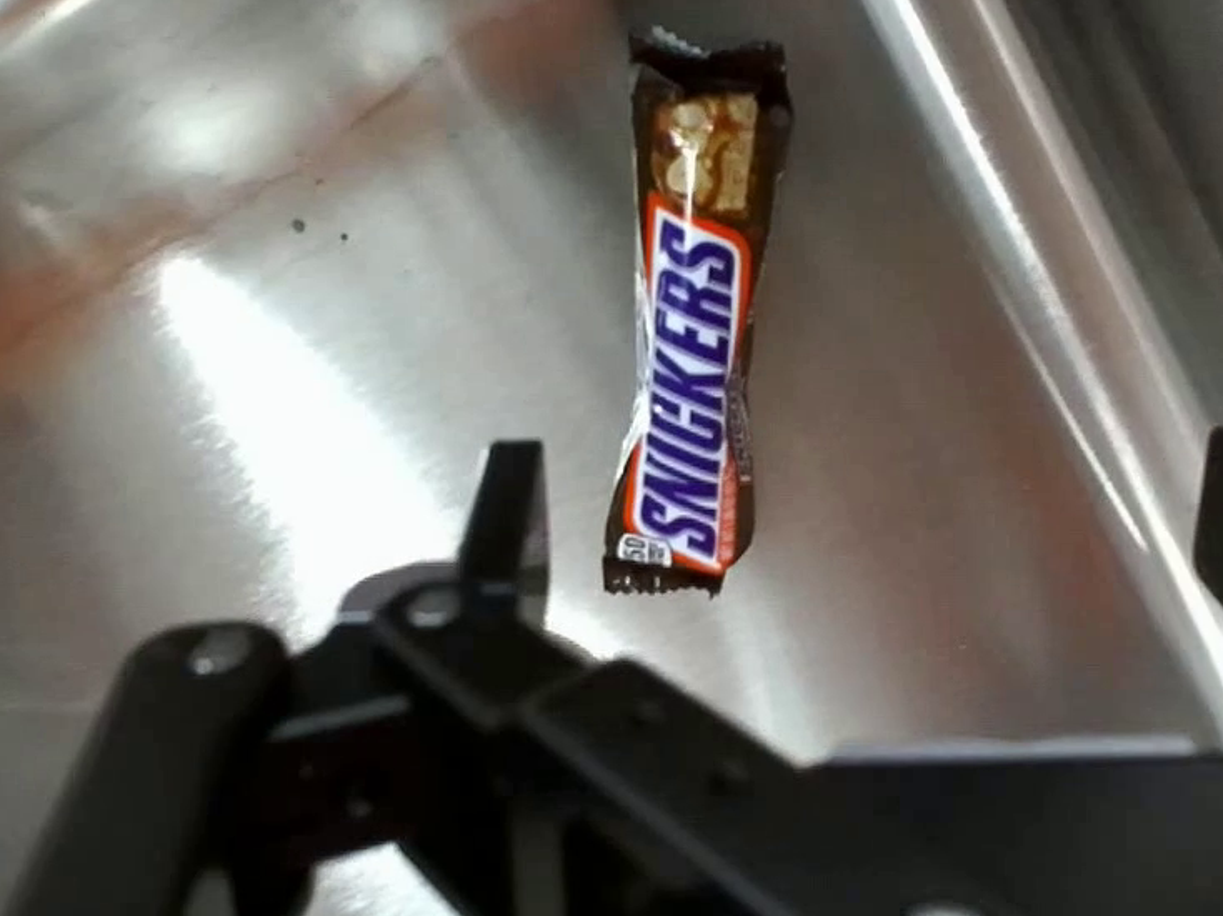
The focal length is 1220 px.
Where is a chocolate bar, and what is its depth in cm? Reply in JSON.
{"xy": [695, 340], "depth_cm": 25.8}
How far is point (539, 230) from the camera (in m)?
0.278
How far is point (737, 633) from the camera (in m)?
0.305
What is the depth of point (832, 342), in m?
0.279
